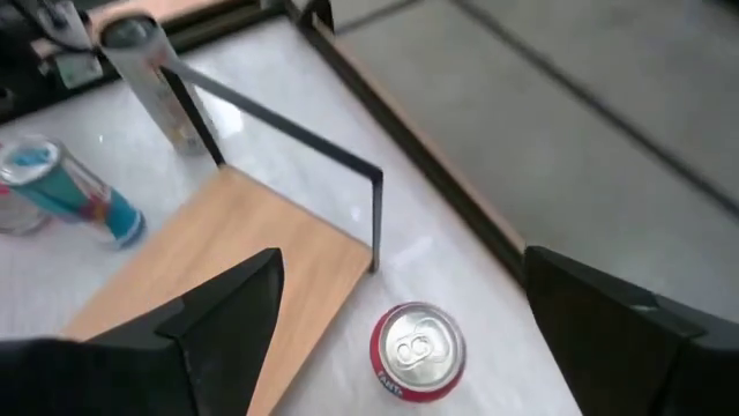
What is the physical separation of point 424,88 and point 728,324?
4.815 ft

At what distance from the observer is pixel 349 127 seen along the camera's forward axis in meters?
0.493

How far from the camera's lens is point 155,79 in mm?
381

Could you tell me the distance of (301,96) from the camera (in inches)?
20.59

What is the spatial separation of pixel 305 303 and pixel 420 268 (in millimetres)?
131

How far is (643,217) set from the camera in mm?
1159

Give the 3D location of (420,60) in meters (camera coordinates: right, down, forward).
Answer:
(0.210, -0.604, 1.521)

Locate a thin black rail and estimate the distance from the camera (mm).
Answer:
[277, 116], 265 mm

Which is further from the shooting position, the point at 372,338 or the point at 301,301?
the point at 301,301

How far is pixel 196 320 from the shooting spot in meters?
0.065

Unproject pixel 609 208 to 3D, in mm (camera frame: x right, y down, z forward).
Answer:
(761, 0, 1176)

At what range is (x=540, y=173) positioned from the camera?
1242 millimetres

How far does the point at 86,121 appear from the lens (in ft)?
1.622

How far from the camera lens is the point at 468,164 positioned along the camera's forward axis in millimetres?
1253

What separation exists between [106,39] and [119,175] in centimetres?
16.2

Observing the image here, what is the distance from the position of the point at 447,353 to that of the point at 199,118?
29.7 cm

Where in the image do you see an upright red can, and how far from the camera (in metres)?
(417, 347), 0.245 metres

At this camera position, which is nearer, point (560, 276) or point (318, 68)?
point (560, 276)
